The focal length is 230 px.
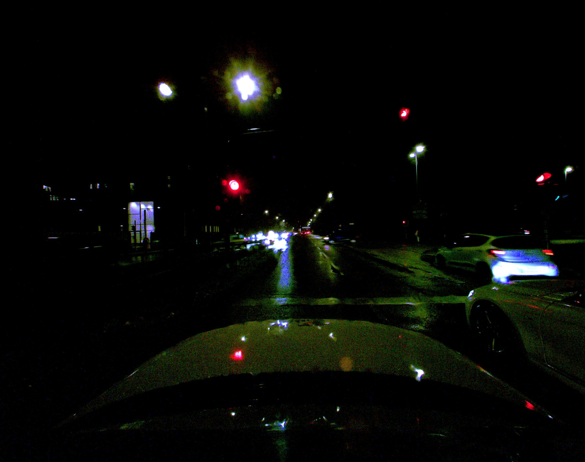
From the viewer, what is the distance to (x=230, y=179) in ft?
29.4

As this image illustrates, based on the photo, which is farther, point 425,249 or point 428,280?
point 425,249

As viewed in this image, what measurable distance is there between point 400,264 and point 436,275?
99.2 inches

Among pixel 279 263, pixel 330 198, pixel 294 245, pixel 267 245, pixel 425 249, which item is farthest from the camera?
pixel 330 198

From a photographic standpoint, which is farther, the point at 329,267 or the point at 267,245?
the point at 267,245

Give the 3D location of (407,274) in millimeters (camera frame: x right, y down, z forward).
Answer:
(4061, 1509, 7928)

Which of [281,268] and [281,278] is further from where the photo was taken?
[281,268]

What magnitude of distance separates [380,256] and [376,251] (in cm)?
272

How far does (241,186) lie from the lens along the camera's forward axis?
9.11 m

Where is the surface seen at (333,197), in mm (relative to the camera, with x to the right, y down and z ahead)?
(10015, -8021, 56022)

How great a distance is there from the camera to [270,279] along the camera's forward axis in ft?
25.8

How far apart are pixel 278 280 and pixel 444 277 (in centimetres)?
552

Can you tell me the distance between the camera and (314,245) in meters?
26.0

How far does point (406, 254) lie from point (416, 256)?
1.12 meters

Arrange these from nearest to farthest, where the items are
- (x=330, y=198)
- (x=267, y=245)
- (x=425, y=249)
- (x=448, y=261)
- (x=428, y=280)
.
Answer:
1. (x=428, y=280)
2. (x=448, y=261)
3. (x=267, y=245)
4. (x=425, y=249)
5. (x=330, y=198)

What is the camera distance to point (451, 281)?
6.66 meters

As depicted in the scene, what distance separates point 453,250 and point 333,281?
469 cm

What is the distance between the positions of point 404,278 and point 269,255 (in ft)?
26.6

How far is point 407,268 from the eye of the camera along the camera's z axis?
9326 mm

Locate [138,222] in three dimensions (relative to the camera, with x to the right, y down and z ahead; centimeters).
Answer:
(-1884, -97, 2898)

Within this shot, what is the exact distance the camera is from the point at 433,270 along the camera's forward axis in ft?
27.9

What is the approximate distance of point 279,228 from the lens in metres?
42.4

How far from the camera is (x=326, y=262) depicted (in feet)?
37.3
